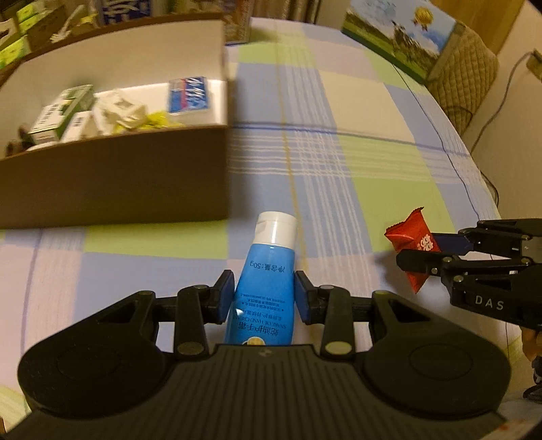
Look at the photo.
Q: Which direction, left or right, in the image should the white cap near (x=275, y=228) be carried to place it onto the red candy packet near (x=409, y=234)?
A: right
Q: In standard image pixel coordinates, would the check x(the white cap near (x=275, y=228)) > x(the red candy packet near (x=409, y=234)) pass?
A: no
